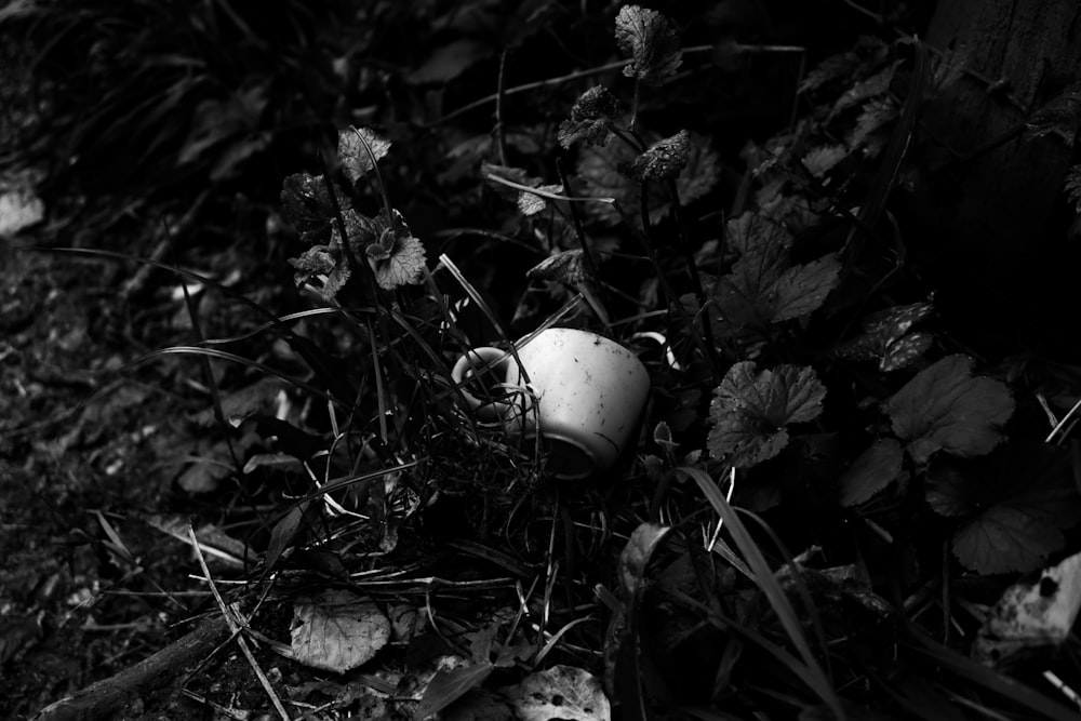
### How wide must the gripper open to fit around the dried fallen leaf at [337, 631]?
4.6 cm.

### Length of the serrated leaf at [629, 189] (longest side)?
9.0 cm.

### Does the scalloped leaf at [950, 411] measure less than 4 cm from side to side? Answer yes or no.
No.

